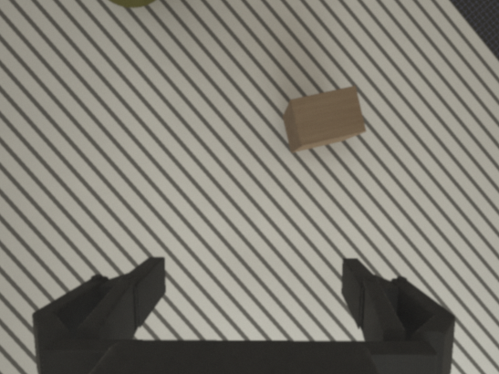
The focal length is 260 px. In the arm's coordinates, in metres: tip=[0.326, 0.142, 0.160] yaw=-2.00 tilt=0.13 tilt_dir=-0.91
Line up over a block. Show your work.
Block: pixel (323, 119)
Where the gripper would land: (254, 226)
Error right in the picture: about 0.063 m
Error up in the picture: about 0.113 m
Picture right, in the arm's axes = (cos(yaw), sin(yaw)) = (cos(-2.00), sin(-2.00)) = (-0.416, -0.909)
Picture up, in the arm's axes = (-sin(yaw), cos(yaw)) = (0.909, -0.416)
Move = error right * picture right + error up * picture up = 0.063 * (-0.416, -0.909) + 0.113 * (0.909, -0.416) = (0.077, -0.104) m
New position = tip + move = (0.326, 0.142) + (0.077, -0.104) = (0.403, 0.038) m
Distance to move = sqrt(0.077^2 + (-0.104)^2) = 0.129 m
Lined up already (within 0.02 m)? 0.129 >= 0.02, so no
